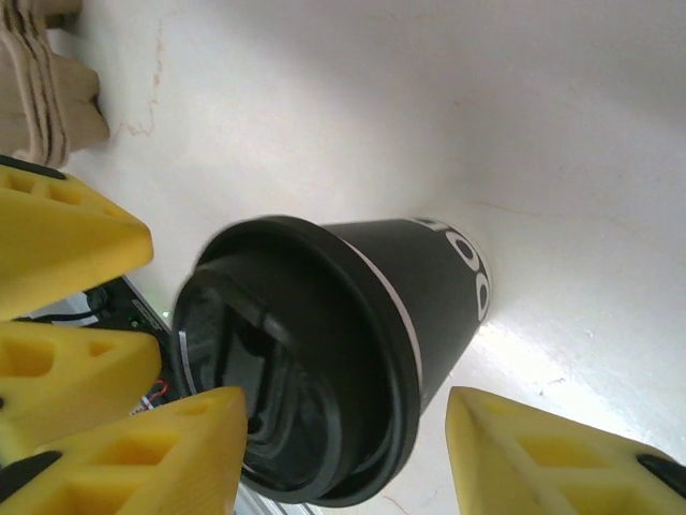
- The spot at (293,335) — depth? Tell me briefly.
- Close to 9.4 cm.
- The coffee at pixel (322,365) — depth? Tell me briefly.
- About 9.4 cm.
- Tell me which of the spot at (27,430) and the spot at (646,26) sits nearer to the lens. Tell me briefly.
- The spot at (27,430) is closer.
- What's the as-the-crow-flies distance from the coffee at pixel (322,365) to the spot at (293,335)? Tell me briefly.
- The distance is about 0.9 cm.
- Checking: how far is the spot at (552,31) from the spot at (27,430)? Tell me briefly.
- Estimated: 20.0 cm.
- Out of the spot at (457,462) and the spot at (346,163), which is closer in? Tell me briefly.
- The spot at (457,462) is in front.
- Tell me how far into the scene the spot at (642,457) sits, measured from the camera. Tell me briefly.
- Estimated at 6.3 cm.
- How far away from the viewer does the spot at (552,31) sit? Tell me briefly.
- I'd say 15.8 cm.
